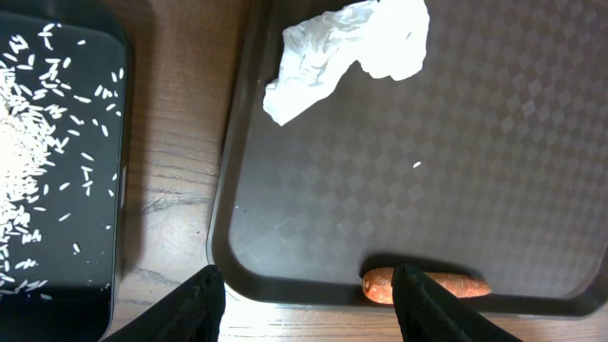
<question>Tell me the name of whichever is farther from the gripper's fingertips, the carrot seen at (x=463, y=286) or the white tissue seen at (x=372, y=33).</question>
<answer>the carrot</answer>
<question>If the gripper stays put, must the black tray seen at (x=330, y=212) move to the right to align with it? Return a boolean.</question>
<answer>false</answer>
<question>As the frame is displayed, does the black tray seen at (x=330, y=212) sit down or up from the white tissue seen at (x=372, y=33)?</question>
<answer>down</answer>
